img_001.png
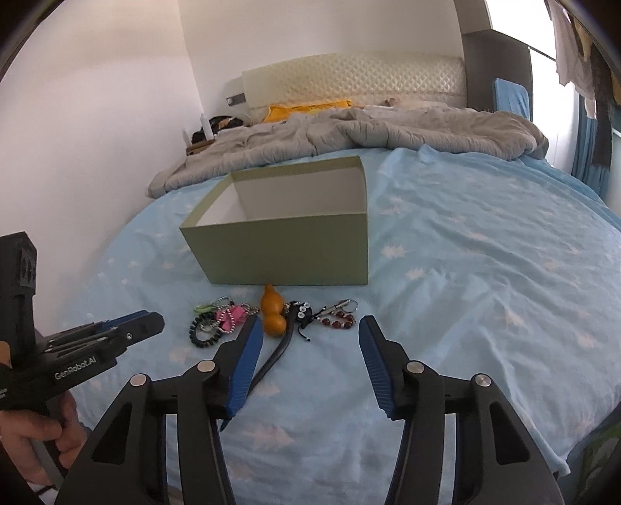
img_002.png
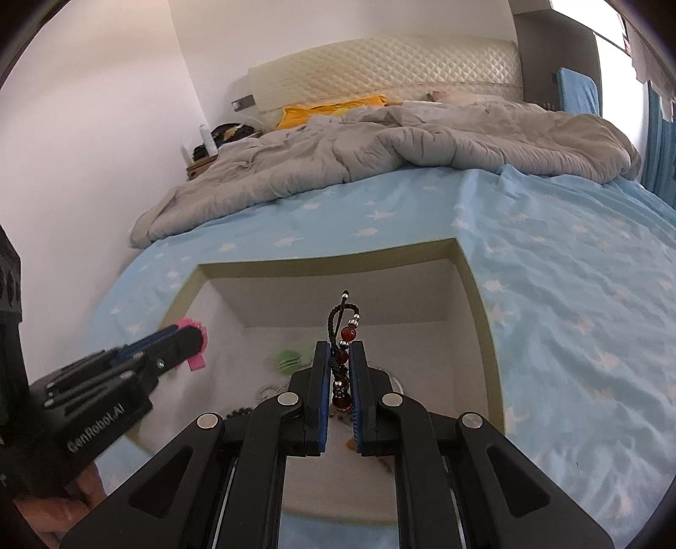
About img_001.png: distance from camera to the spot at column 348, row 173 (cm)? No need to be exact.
About 37 cm.

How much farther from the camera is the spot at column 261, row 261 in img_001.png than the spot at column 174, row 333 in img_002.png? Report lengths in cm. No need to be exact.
16 cm.

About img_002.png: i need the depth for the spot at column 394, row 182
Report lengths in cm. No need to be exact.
About 49 cm.

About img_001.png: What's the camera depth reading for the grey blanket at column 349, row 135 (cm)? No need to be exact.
About 68 cm.

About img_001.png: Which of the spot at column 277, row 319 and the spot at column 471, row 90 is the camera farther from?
The spot at column 471, row 90.

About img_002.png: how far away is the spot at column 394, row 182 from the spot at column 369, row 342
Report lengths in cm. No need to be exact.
About 36 cm.

